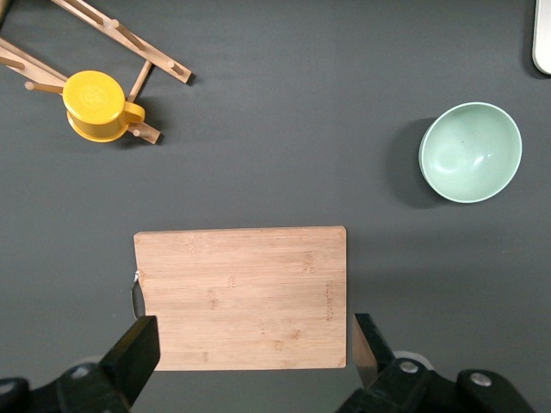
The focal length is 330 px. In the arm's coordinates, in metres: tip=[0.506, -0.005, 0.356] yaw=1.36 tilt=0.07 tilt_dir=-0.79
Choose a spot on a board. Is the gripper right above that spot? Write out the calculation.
Board: at (239, 298)
Spot straight below the gripper: (280, 216)
Error right in the picture ≈ -0.067 m
Error up in the picture ≈ -0.131 m
Picture right, in the arm's axes = (cos(yaw), sin(yaw)) = (cos(1.36), sin(1.36)) = (0.209, 0.978)
Picture up, in the arm's axes = (-sin(yaw), cos(yaw)) = (-0.978, 0.209)
Move = error right * picture right + error up * picture up = -0.067 * (0.209, 0.978) + (-0.131) * (-0.978, 0.209) = (0.114, -0.093) m
Target = tip + move = (0.506, -0.005) + (0.114, -0.093) = (0.620, -0.098) m
Length of the move = sqrt(0.114^2 + (-0.093)^2) = 0.147 m
Lined up (within 0.02 m)? 0.147 >= 0.02, so no
